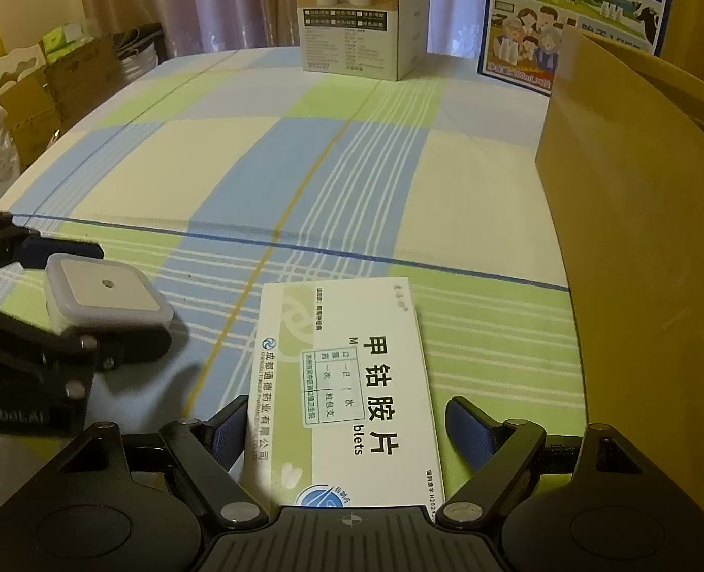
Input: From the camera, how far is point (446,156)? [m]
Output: approximately 0.297 m
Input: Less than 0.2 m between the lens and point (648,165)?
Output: yes
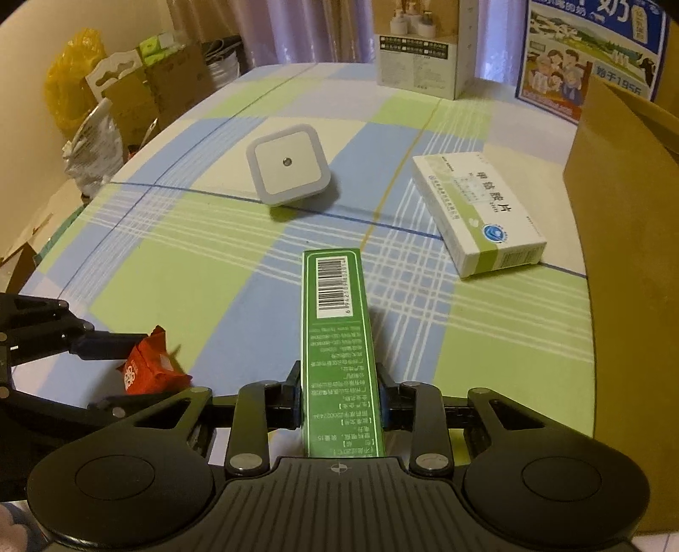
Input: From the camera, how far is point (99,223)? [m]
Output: approximately 0.316 m
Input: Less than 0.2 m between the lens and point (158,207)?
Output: no
